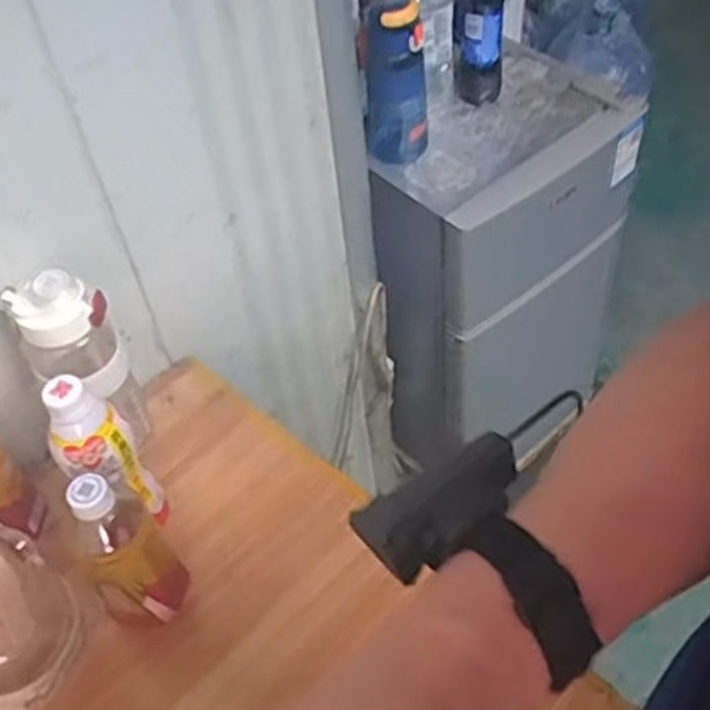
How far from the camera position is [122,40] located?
2.299ft

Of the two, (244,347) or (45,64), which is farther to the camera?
(244,347)

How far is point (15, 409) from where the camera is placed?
2.735ft

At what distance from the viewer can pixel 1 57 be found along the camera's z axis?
0.650 meters

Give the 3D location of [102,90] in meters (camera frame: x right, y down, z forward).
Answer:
(-0.209, -0.219, 0.715)

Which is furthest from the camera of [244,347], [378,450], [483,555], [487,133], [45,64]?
[378,450]

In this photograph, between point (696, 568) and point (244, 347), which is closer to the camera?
point (696, 568)

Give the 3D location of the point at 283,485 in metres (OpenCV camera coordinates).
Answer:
(-0.070, 0.128, 0.848)

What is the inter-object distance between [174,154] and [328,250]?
29.7 cm

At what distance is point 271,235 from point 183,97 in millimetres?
226

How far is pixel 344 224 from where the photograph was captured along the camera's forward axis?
104.6cm

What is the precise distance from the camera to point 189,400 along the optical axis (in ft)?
3.013

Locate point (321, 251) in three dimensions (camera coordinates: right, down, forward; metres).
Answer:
(-0.041, -0.128, 1.056)

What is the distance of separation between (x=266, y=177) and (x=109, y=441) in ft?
1.120

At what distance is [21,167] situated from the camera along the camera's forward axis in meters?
0.711

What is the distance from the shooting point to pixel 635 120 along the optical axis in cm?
115.9

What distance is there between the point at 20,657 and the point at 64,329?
0.266 meters

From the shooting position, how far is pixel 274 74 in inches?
32.63

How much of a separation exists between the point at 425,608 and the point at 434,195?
0.848m

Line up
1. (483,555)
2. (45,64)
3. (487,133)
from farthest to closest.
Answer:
1. (487,133)
2. (45,64)
3. (483,555)

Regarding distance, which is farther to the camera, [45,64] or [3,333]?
[3,333]

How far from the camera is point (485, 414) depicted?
5.101 ft

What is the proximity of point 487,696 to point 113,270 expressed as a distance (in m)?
0.619
